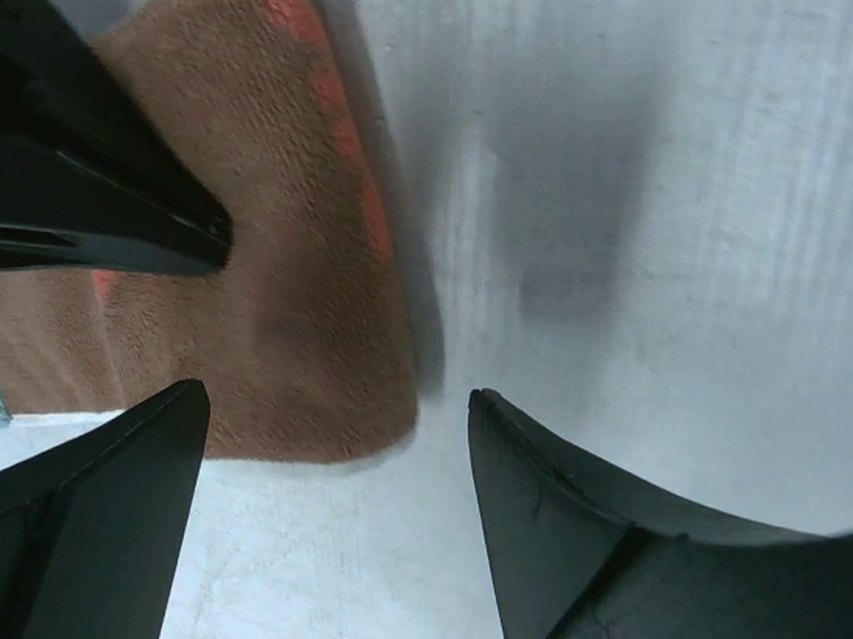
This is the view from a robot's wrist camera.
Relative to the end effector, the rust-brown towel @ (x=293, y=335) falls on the left.
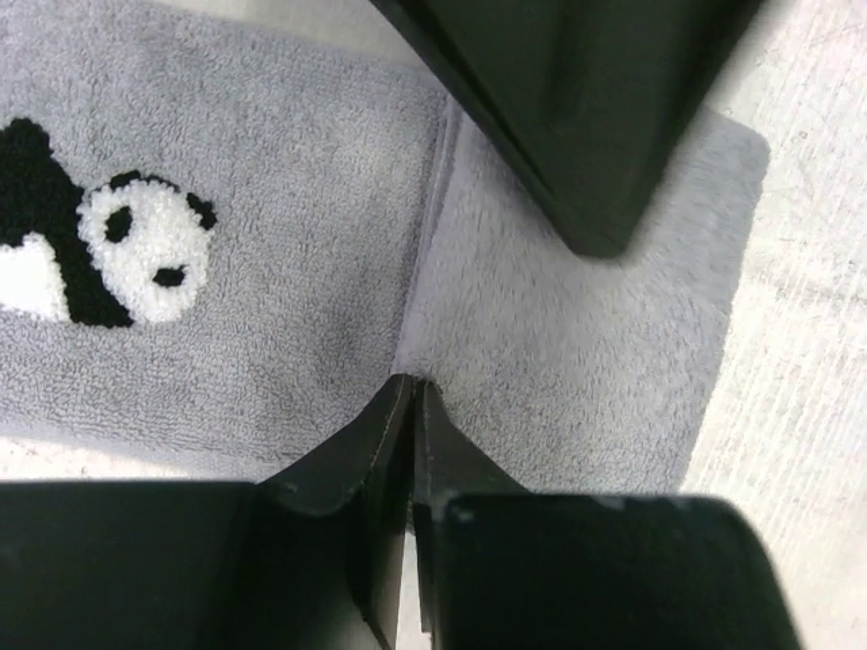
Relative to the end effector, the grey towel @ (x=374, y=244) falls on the left.
